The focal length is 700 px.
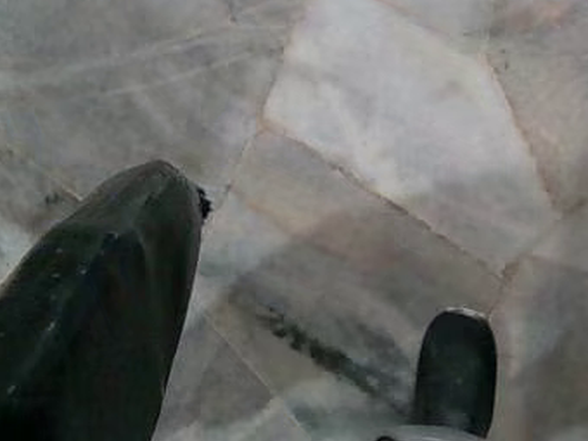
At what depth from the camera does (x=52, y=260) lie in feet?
0.240

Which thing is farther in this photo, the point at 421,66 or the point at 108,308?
the point at 421,66

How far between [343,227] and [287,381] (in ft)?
0.495

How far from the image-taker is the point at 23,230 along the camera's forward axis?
0.710m

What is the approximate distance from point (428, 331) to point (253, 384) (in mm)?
170

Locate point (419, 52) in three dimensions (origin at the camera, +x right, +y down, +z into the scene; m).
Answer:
(0.118, -0.158, 0.644)

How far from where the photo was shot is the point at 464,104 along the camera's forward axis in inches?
25.00

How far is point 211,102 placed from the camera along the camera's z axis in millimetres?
681

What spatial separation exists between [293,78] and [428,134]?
0.139 metres

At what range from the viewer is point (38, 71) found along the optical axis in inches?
28.15

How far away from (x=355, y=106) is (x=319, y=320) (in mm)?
203

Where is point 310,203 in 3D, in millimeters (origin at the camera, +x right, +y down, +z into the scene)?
(16, -17, 660)

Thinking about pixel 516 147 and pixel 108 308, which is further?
pixel 516 147

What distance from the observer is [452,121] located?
63.7 centimetres

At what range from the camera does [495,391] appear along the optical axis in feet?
2.010

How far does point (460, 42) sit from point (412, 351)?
0.955 ft

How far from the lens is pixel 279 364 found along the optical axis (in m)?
0.660

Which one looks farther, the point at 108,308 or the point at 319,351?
the point at 319,351

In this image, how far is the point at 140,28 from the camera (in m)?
0.696

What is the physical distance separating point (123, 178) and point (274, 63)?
1.938 feet

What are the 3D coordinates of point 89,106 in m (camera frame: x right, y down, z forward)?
(-0.199, -0.113, 0.703)
